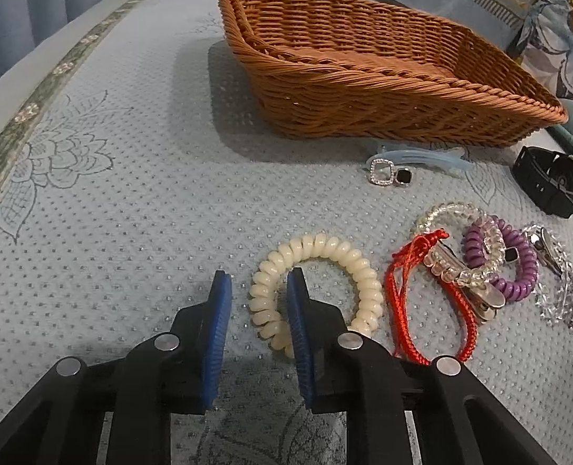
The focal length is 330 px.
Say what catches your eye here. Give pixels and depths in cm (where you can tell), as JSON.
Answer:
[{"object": "cream coil bracelet", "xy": [316, 283]}, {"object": "purple coil bracelet", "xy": [511, 259]}, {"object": "pale blue strap", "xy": [425, 157], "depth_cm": 19.1}, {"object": "red cord bracelet", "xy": [406, 299]}, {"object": "empty wicker basket", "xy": [367, 74], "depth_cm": 13.7}, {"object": "clear bead bracelet", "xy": [452, 221]}]

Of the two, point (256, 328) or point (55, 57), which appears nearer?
point (256, 328)

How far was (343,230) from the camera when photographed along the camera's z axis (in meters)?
0.157

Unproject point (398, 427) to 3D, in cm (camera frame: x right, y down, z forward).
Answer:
(2.2, 3.8, 5.2)

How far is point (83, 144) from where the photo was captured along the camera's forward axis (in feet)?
0.559

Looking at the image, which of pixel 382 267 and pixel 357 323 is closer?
pixel 357 323

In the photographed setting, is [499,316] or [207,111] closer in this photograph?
[499,316]

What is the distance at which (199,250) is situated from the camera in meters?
0.138

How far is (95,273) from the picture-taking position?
0.122 m

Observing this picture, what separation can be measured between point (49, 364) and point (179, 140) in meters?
0.143

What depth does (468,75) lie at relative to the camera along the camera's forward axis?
293 mm

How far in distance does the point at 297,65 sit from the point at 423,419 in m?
0.138

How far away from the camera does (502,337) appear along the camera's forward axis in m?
0.129

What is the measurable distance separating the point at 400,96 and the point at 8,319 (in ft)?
0.727

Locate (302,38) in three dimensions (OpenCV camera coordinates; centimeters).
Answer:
(1.9, -18.3, 26.8)

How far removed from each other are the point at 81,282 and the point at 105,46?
0.293 meters

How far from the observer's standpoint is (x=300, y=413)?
0.104 meters

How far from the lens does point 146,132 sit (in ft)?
0.599
